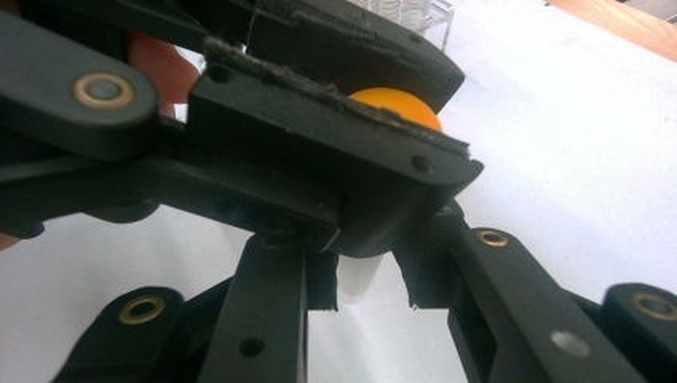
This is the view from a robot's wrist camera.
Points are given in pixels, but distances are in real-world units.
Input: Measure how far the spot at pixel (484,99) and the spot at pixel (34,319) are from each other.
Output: 31.4 centimeters
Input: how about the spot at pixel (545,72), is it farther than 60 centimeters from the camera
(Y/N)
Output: N
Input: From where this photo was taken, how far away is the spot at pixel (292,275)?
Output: 6.4 centimeters
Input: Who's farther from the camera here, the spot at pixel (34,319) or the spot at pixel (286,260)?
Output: the spot at pixel (34,319)
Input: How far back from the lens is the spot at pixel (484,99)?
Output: 26.4 centimeters
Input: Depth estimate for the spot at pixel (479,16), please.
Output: 33.1 centimeters
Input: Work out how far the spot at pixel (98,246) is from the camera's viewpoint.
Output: 20.3 centimeters
